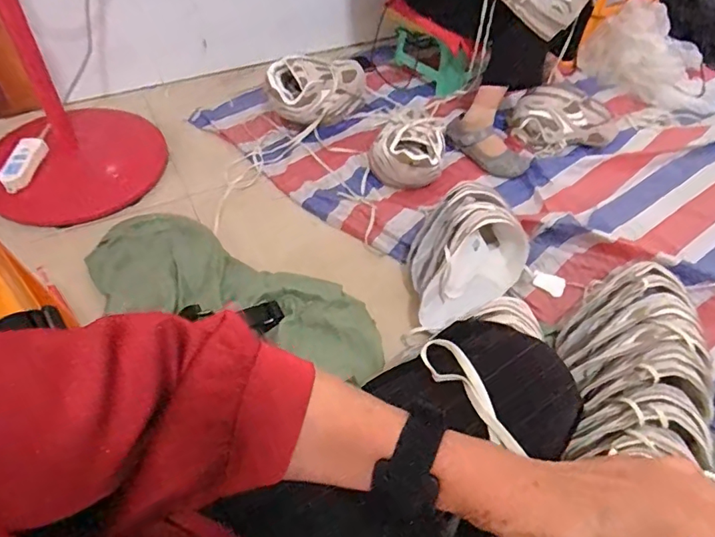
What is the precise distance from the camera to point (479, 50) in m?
1.341

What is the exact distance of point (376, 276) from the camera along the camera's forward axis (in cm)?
107.6

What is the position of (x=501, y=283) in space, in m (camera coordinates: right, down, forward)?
(0.296, 0.031, 1.019)

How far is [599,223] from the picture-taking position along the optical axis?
46.51 inches

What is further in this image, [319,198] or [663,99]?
[663,99]

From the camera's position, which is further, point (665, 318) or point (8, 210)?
point (8, 210)

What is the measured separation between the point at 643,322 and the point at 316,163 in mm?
839

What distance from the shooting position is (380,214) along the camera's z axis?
1.165 metres

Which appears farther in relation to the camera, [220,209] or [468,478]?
[220,209]

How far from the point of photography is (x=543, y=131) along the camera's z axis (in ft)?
4.309

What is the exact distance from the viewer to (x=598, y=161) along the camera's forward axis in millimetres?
1343

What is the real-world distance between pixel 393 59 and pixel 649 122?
0.808m

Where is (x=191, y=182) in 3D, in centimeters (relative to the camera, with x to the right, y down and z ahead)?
(-43.2, -22.5, 131.6)

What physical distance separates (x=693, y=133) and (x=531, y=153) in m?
0.504

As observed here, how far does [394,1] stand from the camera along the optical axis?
143.0cm

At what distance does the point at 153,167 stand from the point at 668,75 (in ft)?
4.977

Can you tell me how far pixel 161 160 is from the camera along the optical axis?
1424mm

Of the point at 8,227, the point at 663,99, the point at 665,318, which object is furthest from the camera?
the point at 663,99

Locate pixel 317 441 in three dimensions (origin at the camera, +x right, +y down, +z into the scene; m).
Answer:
(-0.022, 0.094, 0.275)

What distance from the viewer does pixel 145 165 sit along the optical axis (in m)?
1.413

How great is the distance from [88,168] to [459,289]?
1.041m

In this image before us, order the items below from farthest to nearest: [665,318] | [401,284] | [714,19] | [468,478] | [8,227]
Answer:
1. [714,19]
2. [8,227]
3. [401,284]
4. [665,318]
5. [468,478]

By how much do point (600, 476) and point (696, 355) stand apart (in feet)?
2.151
